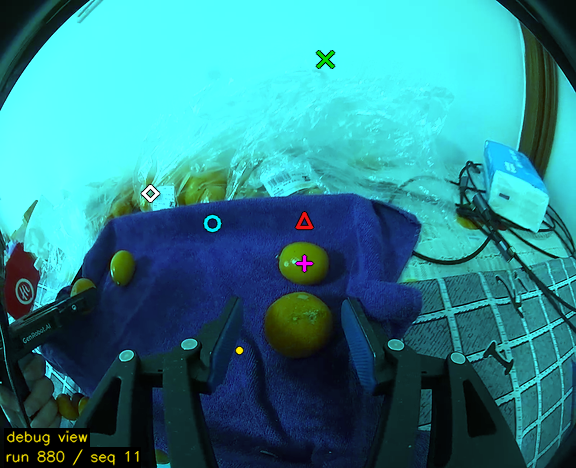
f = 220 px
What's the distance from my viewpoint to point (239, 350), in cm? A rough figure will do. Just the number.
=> 14
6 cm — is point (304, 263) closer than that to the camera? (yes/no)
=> no
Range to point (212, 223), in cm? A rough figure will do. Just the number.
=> 21
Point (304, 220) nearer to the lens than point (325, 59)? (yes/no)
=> yes
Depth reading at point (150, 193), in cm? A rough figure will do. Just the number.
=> 28
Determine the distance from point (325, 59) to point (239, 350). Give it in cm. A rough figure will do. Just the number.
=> 34
